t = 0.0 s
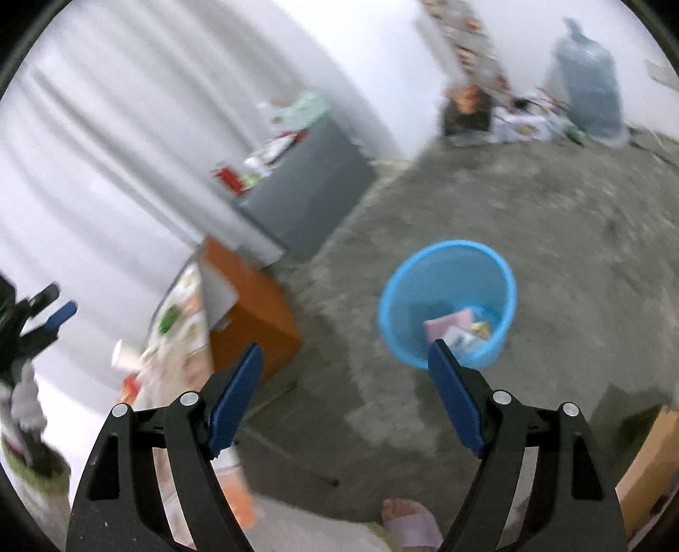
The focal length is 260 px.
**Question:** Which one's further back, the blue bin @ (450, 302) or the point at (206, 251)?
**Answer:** the point at (206, 251)

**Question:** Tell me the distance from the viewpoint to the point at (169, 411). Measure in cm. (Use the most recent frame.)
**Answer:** roughly 6.2 cm

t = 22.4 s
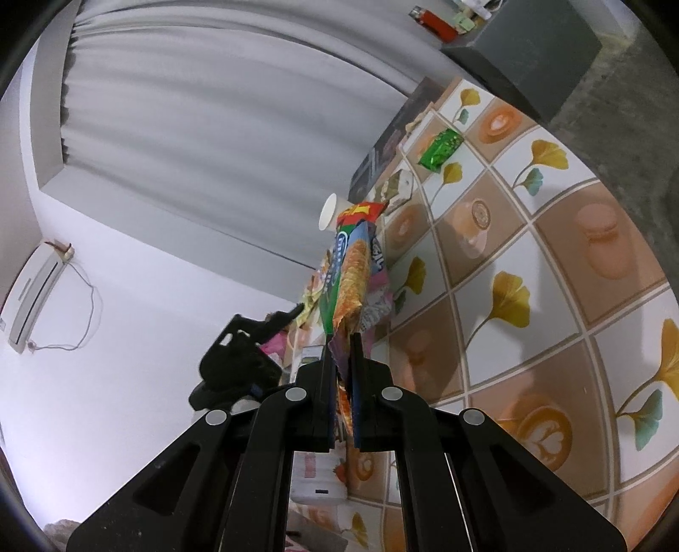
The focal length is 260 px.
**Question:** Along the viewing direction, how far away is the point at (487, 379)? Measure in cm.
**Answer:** roughly 14.8 cm

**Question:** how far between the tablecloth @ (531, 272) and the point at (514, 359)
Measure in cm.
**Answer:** roughly 5.9 cm

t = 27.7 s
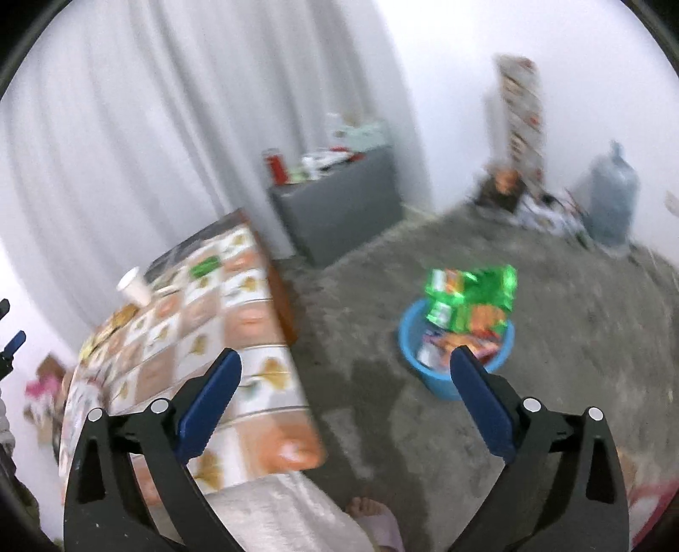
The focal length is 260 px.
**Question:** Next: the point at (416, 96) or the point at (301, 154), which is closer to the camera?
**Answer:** the point at (416, 96)

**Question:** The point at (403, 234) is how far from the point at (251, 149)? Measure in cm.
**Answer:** roughly 84.4 cm

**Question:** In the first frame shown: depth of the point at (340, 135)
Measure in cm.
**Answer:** roughly 102.2 cm

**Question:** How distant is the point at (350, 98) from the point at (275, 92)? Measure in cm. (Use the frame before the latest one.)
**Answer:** roughly 31.3 cm

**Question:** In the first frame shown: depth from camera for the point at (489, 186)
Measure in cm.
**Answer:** roughly 76.6 cm

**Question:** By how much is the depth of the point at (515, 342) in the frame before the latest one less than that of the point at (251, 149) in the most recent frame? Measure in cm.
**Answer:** 91.6 cm

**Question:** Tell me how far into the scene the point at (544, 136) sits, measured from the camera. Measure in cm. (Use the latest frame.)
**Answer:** roughly 86.2 cm

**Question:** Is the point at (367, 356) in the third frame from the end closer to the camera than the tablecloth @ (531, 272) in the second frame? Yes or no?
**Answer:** no

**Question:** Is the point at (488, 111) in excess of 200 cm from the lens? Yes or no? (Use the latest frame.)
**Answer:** no

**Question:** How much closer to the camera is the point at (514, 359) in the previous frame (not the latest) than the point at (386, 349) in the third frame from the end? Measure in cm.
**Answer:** 55.5 cm

